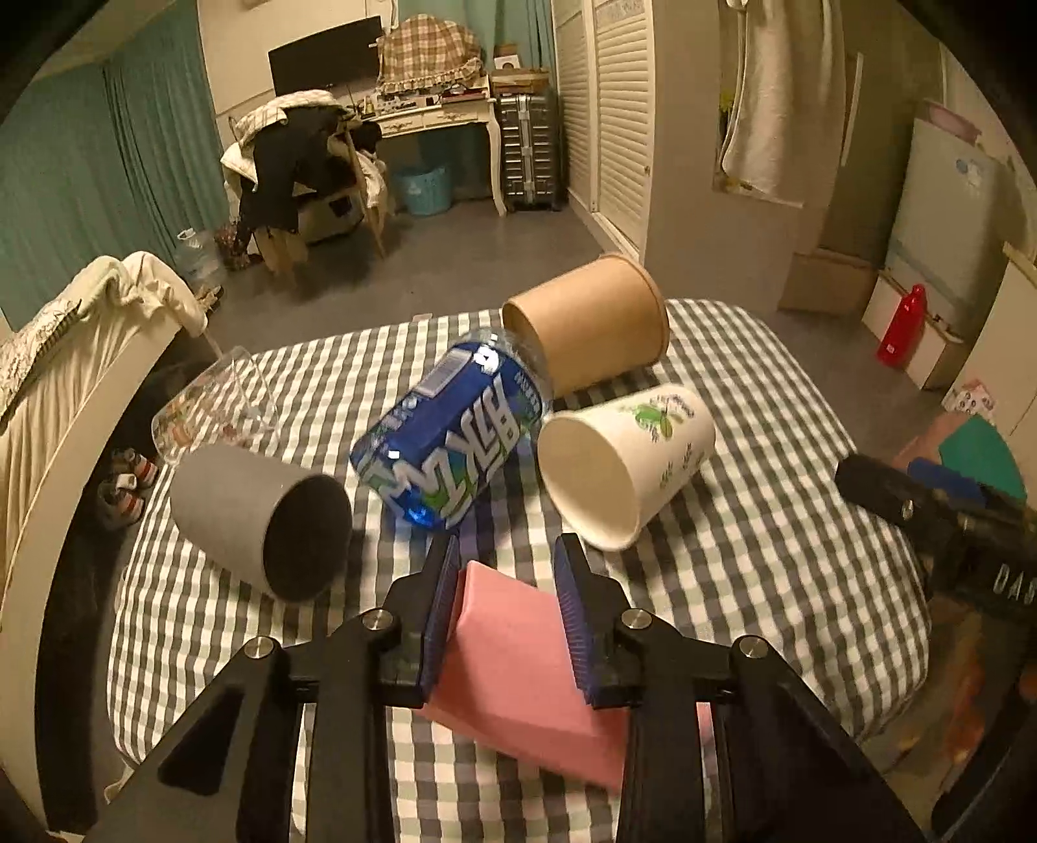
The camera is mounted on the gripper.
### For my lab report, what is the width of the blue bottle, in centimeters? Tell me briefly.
Around 5.9 cm, I'd say.

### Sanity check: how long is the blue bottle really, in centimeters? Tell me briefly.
Roughly 11.8 cm at its longest.

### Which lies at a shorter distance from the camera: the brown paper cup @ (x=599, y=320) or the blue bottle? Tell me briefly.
The blue bottle is in front.

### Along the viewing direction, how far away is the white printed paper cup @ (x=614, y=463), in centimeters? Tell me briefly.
Estimated at 16.3 cm.

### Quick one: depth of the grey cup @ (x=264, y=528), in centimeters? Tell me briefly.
Roughly 14.6 cm from the viewpoint.

